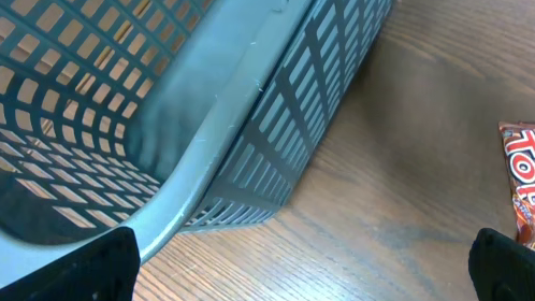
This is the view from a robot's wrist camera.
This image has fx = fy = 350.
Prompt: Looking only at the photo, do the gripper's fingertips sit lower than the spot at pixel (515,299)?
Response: No

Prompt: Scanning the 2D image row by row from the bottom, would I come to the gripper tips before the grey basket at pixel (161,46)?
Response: Yes

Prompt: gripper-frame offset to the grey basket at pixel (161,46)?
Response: Left by 17.8 cm, down by 3.4 cm, forward by 36.9 cm

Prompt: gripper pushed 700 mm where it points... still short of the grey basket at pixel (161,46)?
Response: No

